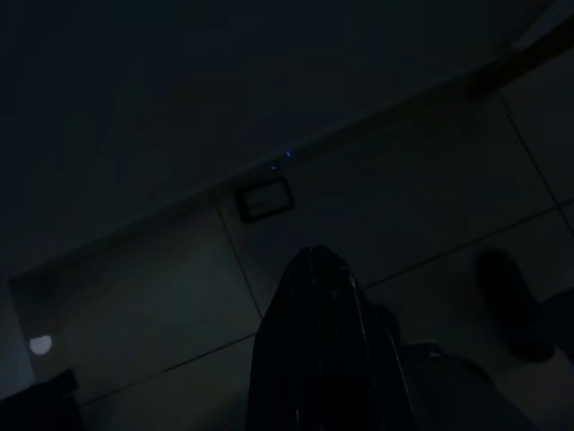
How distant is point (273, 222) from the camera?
666mm

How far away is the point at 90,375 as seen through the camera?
671 mm

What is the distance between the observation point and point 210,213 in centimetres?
67.6

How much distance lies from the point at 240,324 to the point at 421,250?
352mm

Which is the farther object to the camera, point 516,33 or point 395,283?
point 395,283

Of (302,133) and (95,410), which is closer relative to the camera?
(302,133)

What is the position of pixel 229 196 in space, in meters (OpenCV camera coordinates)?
(-0.107, -0.037, 0.674)

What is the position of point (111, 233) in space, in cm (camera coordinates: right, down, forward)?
(-29.6, 2.9, 60.8)

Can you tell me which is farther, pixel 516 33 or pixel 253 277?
pixel 253 277

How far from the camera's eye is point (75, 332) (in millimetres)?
681

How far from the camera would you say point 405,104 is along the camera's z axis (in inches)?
23.47

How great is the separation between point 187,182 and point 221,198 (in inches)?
5.49

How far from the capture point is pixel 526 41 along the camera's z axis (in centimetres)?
53.4

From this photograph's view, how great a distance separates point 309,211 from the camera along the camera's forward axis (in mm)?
663

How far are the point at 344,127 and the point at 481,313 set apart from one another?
0.406 m

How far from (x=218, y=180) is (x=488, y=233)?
1.588 feet

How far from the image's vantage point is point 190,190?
569 mm

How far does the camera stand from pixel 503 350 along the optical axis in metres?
0.618

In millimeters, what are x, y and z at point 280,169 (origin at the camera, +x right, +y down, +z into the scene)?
(-11, -85, 657)

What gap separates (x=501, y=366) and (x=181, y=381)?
570mm

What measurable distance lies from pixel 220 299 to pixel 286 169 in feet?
0.886
